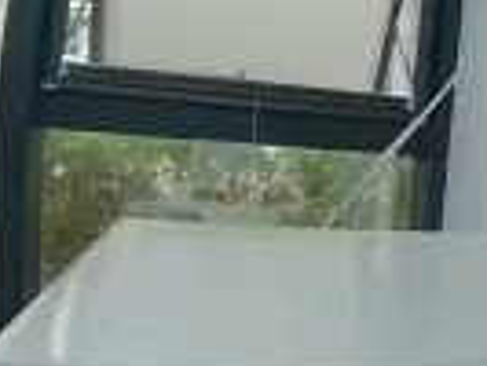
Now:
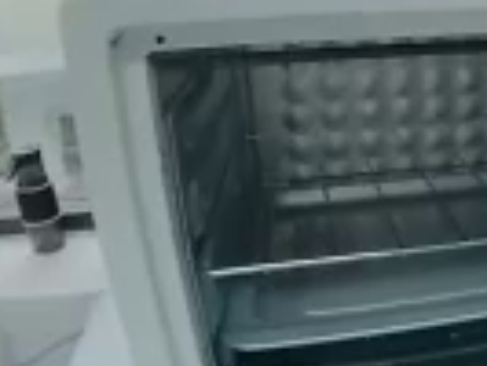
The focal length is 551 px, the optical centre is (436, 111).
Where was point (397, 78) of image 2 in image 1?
hidden
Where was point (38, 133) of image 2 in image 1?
out of view
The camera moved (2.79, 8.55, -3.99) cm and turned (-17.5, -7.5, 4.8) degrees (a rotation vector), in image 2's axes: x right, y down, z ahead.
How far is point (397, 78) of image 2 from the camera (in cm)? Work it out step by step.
Match in image 1: hidden, so can't triangulate
Depth ≈ 46.5 cm
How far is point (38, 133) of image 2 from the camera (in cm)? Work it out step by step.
Match in image 1: out of view, so can't triangulate
Depth ≈ 125.1 cm
